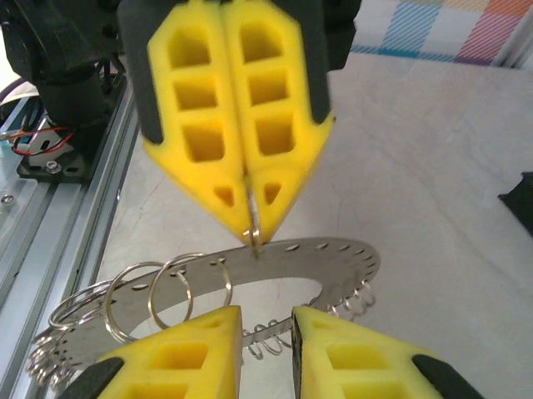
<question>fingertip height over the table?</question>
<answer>The tool tip's height over the table is 6.8 inches.</answer>
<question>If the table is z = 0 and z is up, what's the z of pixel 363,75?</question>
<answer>Relative to the table, the height of pixel 363,75 is 0.0 inches.</answer>
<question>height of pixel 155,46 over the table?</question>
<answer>Measured up from the table, pixel 155,46 is at 8.8 inches.</answer>
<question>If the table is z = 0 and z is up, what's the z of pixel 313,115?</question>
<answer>Pixel 313,115 is 8.5 inches above the table.</answer>
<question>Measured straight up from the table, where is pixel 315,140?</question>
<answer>Measured up from the table, pixel 315,140 is at 8.3 inches.</answer>
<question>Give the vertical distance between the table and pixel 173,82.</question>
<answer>Pixel 173,82 is 8.6 inches above the table.</answer>
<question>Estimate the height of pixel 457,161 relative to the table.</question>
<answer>Pixel 457,161 is 0.0 inches above the table.</answer>
